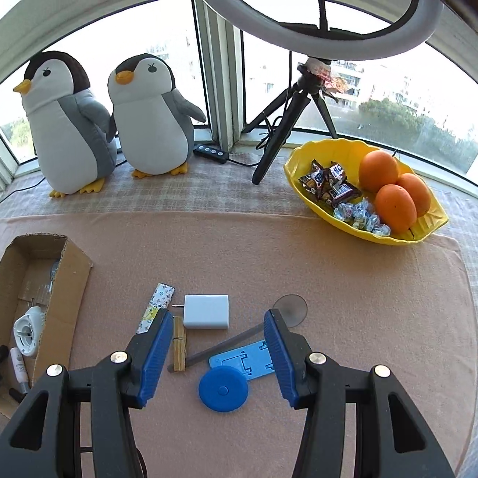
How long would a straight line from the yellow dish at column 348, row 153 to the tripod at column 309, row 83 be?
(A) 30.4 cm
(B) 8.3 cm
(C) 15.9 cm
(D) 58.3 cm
(C)
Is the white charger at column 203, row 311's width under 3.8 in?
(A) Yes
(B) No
(A)
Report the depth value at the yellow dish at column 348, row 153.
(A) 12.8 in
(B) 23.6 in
(A)
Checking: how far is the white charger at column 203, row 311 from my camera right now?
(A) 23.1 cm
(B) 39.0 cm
(A)
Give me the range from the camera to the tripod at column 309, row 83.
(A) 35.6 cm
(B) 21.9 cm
(B)
